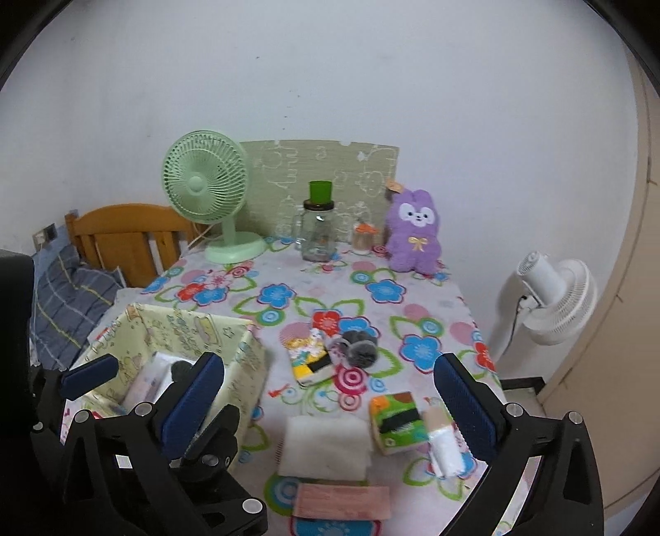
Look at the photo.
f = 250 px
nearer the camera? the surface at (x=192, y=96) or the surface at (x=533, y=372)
surface at (x=192, y=96)
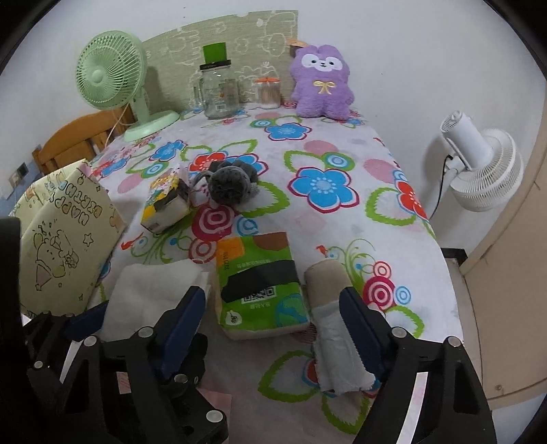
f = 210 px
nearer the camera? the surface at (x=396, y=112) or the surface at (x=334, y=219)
surface at (x=334, y=219)
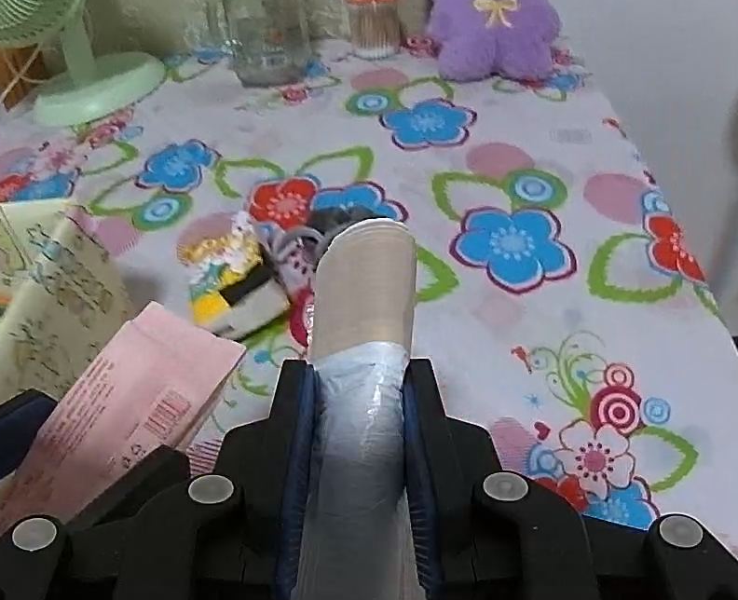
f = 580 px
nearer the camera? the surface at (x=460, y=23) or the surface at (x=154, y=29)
surface at (x=460, y=23)
